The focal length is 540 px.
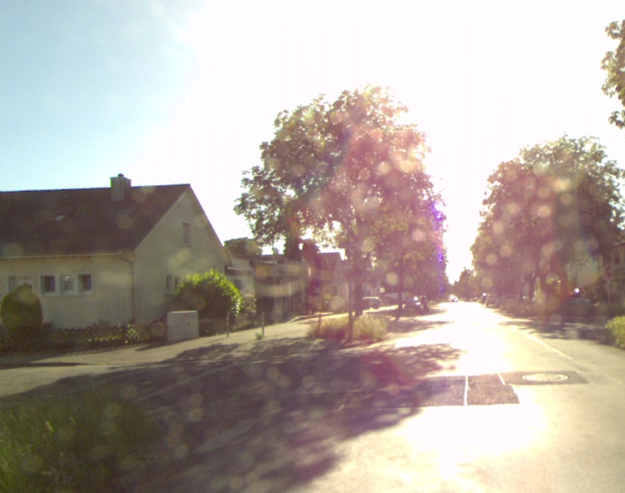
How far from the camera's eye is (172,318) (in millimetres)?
21176

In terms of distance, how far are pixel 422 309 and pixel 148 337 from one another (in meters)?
31.8

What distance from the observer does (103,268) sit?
24375mm

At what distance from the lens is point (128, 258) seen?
25.0 metres

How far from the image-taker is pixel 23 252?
24578mm

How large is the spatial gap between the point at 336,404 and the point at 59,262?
19502mm

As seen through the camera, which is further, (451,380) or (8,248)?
(8,248)

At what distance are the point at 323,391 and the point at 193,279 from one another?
55.9 ft

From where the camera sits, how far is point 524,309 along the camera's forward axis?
110 feet

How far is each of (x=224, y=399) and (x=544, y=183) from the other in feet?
86.5

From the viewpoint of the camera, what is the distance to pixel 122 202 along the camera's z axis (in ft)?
91.1

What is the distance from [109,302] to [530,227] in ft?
89.2

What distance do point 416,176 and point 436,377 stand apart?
13.3m

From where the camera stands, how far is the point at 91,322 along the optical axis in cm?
2438

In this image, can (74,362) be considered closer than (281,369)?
No

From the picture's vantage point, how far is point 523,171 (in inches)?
1221

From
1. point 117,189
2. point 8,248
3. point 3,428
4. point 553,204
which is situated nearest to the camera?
point 3,428

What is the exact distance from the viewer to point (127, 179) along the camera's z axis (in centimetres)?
2899

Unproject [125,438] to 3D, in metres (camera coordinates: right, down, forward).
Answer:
(-1.86, 2.03, 6.15)

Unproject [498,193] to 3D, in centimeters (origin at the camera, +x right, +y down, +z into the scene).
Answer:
(1206, -355, 3366)

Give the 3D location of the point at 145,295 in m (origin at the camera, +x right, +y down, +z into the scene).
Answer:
(-6.39, 2.11, 24.38)

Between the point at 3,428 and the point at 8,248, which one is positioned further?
the point at 8,248

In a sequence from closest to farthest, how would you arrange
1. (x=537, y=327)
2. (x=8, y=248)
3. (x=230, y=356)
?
(x=230, y=356) → (x=537, y=327) → (x=8, y=248)
